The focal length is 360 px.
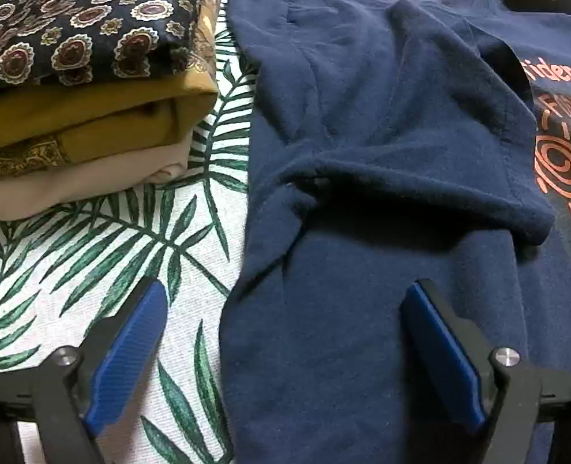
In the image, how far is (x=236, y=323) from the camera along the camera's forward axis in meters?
0.102

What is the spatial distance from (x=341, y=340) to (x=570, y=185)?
157 mm

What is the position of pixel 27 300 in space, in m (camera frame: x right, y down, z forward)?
(-0.104, 0.031, 0.115)

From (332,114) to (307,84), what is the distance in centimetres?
1.9

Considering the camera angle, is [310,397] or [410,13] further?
[410,13]

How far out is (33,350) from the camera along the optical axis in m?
0.104

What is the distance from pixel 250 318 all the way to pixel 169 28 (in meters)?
0.097

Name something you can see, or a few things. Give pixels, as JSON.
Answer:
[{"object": "navy T-shirt", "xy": [383, 164]}]

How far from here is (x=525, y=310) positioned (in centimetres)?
11.4

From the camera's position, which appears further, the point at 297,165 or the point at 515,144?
the point at 515,144

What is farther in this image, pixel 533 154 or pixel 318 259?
pixel 533 154

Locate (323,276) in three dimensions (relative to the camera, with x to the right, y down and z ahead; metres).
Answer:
(0.013, 0.015, 0.120)

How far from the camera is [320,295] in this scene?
11.7cm

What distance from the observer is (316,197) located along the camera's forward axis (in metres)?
0.127

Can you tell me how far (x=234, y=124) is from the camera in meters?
0.169

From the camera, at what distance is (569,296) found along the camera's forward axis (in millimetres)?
116

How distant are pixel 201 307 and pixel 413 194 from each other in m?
0.085

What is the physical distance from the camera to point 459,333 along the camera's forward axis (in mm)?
83
